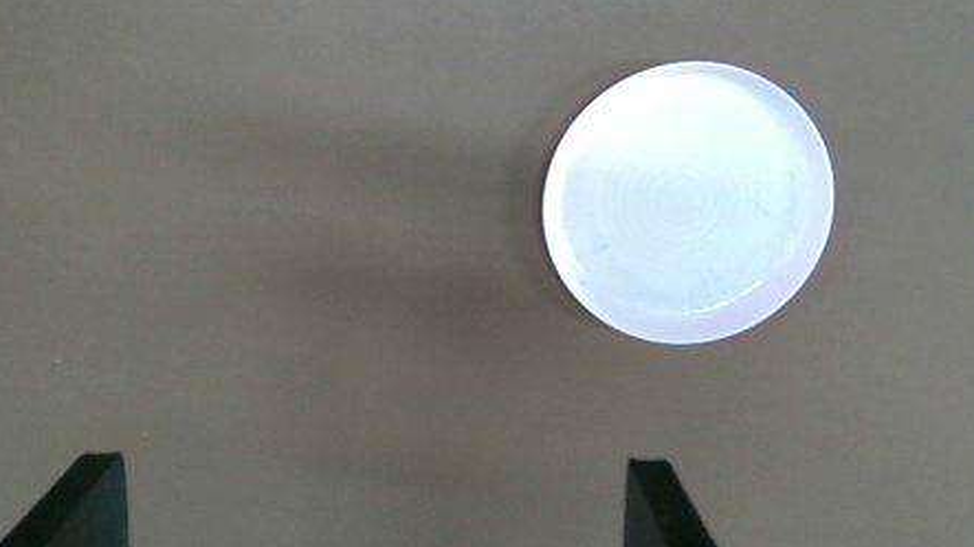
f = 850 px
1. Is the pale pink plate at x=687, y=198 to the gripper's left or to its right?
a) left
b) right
b)
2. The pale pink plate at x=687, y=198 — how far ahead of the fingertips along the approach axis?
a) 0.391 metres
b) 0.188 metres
a)
